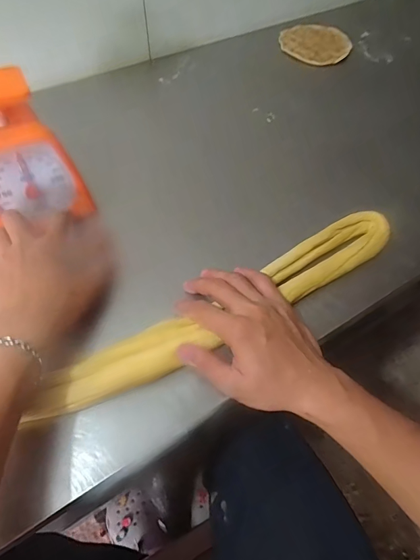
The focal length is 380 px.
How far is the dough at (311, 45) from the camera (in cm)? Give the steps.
Opposite edges: (278, 38), (352, 48)
Real size: about 14.3 cm
Apparent size = sqrt((352 - 278)^2 + (48 - 38)^2) = 75 px
Depth = focal length * real size / apparent size = 380 * 14.3 / 75 = 72.5 cm
